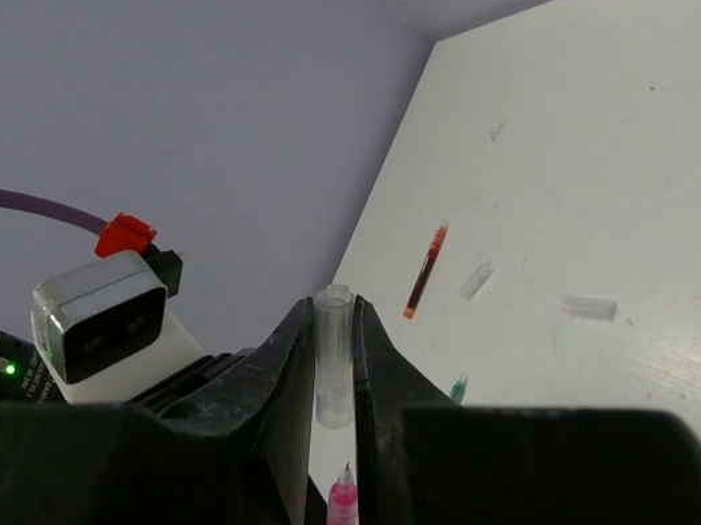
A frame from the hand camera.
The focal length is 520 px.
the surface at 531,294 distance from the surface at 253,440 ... 44.4 centimetres
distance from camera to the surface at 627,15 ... 49.1 centimetres
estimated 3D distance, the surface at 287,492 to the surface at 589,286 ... 39.2 centimetres
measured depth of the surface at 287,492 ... 8.8 centimetres
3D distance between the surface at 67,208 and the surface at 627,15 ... 67.5 centimetres
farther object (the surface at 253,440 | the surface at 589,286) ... The surface at 589,286
